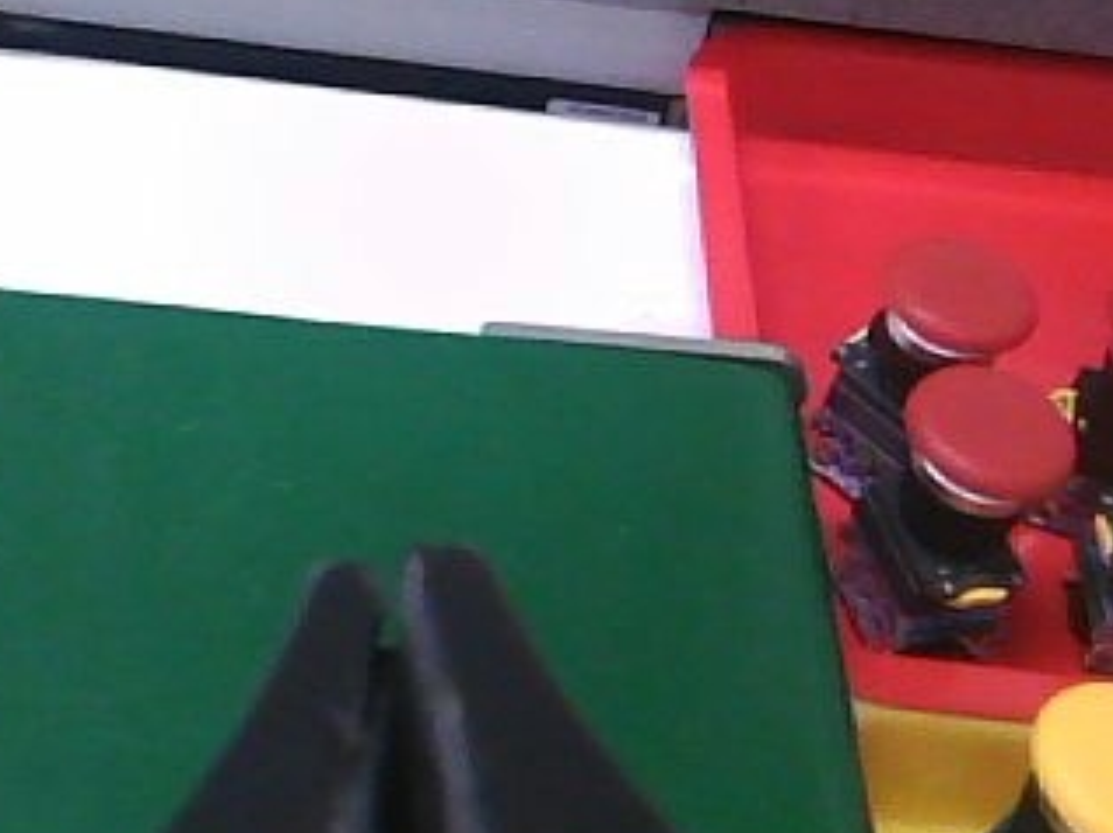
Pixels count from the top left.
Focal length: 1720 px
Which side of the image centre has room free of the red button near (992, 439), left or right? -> Left.
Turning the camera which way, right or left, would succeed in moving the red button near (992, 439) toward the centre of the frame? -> Right.
